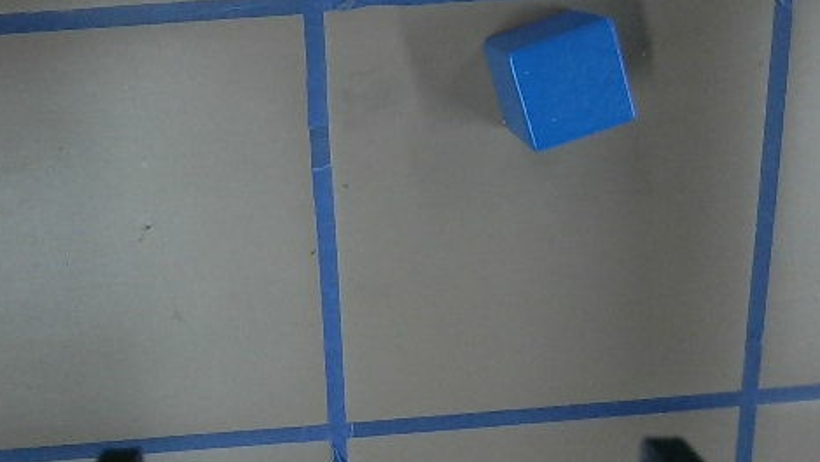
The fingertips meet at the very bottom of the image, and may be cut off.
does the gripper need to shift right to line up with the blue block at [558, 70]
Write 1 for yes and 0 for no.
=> 1
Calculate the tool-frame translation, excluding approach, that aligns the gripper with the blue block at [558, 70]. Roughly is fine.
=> It's 9 centimeters to the right and 8 centimeters up.
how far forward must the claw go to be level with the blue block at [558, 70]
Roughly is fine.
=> Estimated 21 centimeters.
